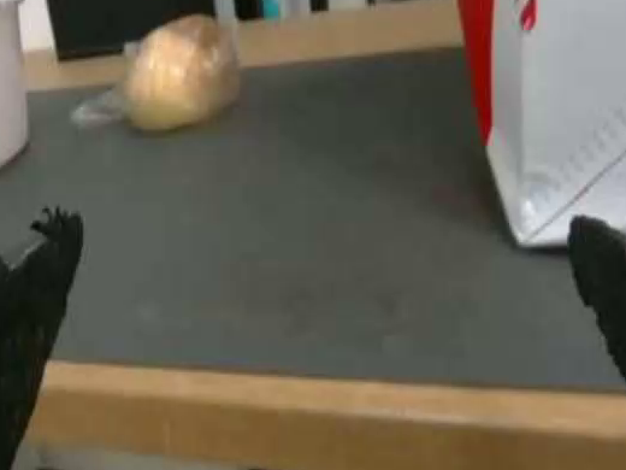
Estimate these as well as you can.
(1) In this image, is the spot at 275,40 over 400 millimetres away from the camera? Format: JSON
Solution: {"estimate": true}
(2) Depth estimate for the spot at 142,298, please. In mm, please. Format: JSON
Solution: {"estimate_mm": 294}
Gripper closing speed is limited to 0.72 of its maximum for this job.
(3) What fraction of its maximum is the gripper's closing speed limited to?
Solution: 0.72 of maximum
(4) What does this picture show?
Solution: Two dark gripper fingers frame a grey-topped surface with a round tan item in clear plastic at the back left, part of a white container at the left edge, and a red and white package on the right.
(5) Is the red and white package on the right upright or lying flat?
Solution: Upright
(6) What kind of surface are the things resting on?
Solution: They are on a dark grey surface with a light wood-coloured edge.
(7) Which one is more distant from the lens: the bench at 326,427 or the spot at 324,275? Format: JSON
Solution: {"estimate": "spot at 324,275"}
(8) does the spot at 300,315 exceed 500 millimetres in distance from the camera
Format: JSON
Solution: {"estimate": false}
